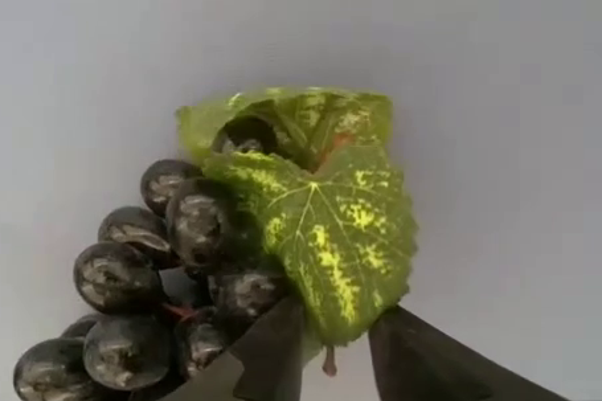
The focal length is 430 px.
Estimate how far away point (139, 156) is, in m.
0.125
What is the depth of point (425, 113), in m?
0.120
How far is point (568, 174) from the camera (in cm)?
12.8
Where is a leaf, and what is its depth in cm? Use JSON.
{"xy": [335, 219], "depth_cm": 9.1}
